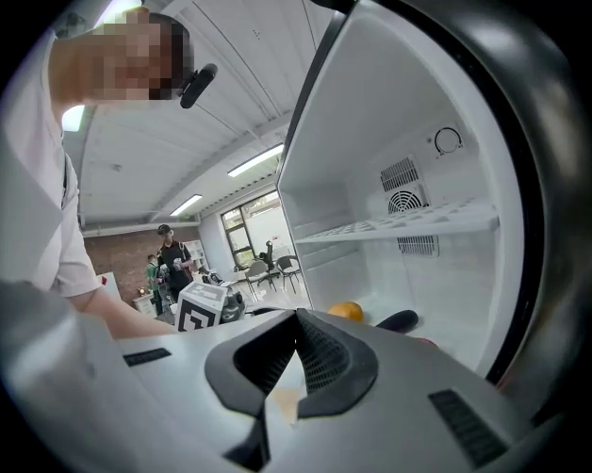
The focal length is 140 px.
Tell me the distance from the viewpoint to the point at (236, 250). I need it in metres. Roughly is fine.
3.6 m.

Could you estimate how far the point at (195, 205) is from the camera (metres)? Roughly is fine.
3.4 m.

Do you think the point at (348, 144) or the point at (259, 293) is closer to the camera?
The point at (348, 144).

